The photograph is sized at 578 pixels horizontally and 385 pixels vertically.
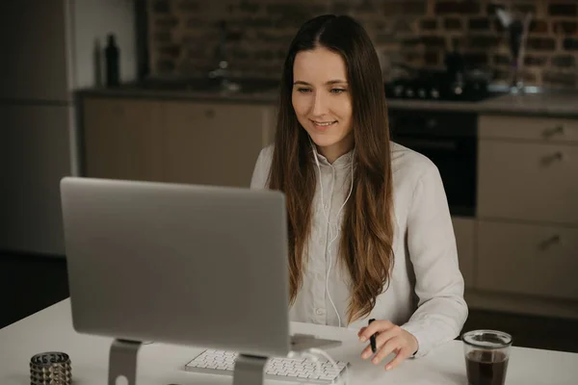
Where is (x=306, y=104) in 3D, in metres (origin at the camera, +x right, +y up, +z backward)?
(0.04, 0.19, -2.11)

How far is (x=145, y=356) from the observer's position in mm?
1823

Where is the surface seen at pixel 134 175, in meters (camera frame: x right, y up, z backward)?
(-0.76, 0.08, -4.73)

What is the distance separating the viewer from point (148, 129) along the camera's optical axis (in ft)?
15.3

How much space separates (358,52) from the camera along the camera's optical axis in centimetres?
208

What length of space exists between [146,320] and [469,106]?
8.98 feet

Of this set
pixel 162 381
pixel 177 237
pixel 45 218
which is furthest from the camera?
pixel 45 218

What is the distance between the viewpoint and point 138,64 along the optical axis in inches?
204

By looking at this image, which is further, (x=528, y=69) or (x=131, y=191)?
(x=528, y=69)

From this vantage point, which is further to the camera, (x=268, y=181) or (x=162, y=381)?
(x=268, y=181)

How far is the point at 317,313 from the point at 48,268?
294cm

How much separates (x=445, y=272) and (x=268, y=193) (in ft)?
2.66

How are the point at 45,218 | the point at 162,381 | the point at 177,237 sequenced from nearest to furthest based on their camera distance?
the point at 177,237 < the point at 162,381 < the point at 45,218

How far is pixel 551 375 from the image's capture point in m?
1.71

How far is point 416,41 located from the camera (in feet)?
15.3

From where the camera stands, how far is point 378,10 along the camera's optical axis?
4711 mm

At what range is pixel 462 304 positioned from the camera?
2.03 m

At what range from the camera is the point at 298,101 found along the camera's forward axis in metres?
2.13

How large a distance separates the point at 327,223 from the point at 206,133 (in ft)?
7.84

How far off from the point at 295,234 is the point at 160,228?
80 cm

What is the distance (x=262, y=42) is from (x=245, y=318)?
370 cm

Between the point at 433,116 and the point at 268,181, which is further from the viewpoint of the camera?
the point at 433,116

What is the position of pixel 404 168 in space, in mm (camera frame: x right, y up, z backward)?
(259, 53, -2168)
